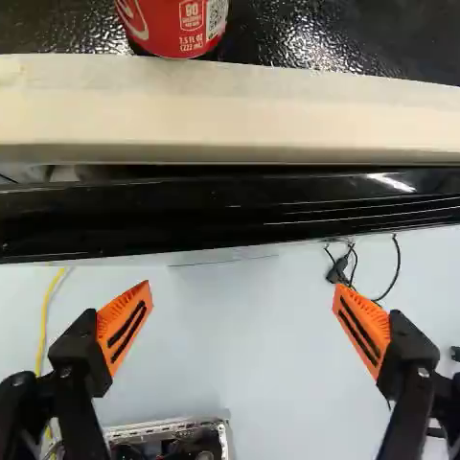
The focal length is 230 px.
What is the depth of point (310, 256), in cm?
99.7
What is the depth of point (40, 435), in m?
0.100
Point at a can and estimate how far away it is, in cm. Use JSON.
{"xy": [178, 29], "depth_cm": 11.5}
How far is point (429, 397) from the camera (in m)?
0.093
